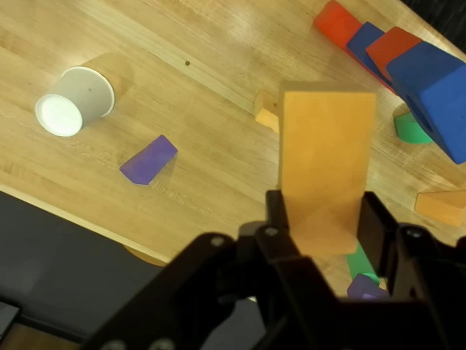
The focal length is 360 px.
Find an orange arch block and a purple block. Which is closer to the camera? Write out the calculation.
Orange arch block: pixel (327, 146), depth ~ 15.5 cm
Purple block: pixel (149, 161), depth ~ 56.3 cm
Depths: 15.5 < 56.3
Answer: orange arch block
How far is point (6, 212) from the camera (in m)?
1.844
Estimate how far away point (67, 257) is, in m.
2.004
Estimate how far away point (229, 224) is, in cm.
67.2
